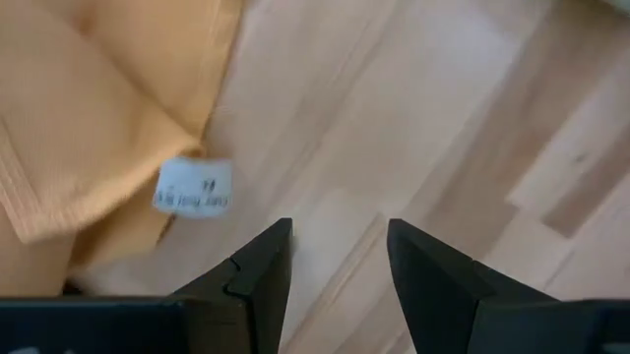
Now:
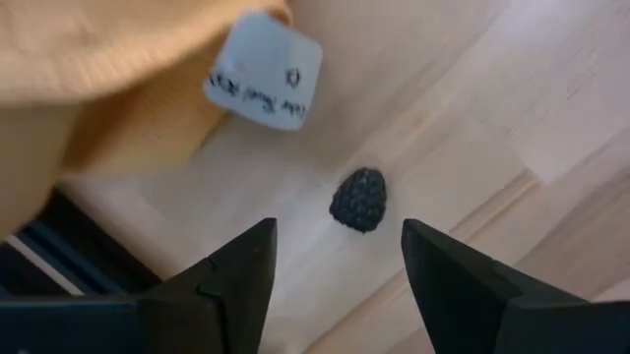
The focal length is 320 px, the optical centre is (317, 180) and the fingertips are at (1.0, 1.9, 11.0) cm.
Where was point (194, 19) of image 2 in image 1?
[137, 168]
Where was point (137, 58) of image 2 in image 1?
[107, 198]
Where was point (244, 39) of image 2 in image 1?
[170, 172]
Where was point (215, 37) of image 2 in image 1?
[153, 175]
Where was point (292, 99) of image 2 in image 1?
[212, 198]
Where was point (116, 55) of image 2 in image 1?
[95, 198]
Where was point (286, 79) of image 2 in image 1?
[204, 187]
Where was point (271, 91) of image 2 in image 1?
[195, 197]
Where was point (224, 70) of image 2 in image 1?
[163, 191]
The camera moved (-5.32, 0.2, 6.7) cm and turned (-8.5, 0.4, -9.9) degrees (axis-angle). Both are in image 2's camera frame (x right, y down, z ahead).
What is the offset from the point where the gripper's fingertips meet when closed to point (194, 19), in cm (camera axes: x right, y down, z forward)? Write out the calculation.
Same point in image 1: (137, 168)
Lens distortion: small
Corrected for the turn = (137, 168) rotated by (8.5, -0.4, 9.9) degrees = (139, 88)
Parallax in y = 88 - 19 = 69 px
Pixels from centre = 88 - 180 = -92 px
Depth = (focal length · move down - pixels from centre · move ahead) / parallax = (320 · 0.2 - (-92) · 6.7) / 69 = (64 - (-616.4)) / 69 = 680.4 / 69 = 9.9 cm
Right of the camera = (x - centre x) · depth / focal length = (194 - 317) · 9.9 / 320 = -3.8 cm
Down from the camera = (y - centre y) · depth / focal length = (19 - 180) · 9.9 / 320 = -5.0 cm
Offset = (right, down, depth) - fingertips = (-3.8, -5.0, 9.9) - (1.0, 1.9, 11.0) = (-4.8, -6.9, -1.1) cm
Between the fingers? no
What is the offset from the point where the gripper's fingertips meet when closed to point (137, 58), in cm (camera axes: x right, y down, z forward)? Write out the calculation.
Same point in image 1: (107, 198)
Lens distortion: small
Corrected for the turn = (107, 198) rotated by (8.5, -0.4, 9.9) degrees = (106, 113)
Parallax in y = 113 - 58 = 55 px
Pixels from centre = 113 - 180 = -67 px
Depth = (focal length · move down - pixels from centre · move ahead) / parallax = (320 · 0.2 - (-67) · 6.7) / 55 = (64 - (-448.9)) / 55 = 512.9 / 55 = 9.3 cm
Right of the camera = (x - centre x) · depth / focal length = (137 - 317) · 9.3 / 320 = -5.2 cm
Down from the camera = (y - centre y) · depth / focal length = (58 - 180) · 9.3 / 320 = -3.5 cm
Offset = (right, down, depth) - fingertips = (-5.2, -3.5, 9.3) - (1.0, 1.9, 11.0) = (-6.2, -5.4, -1.7) cm
Between the fingers? no
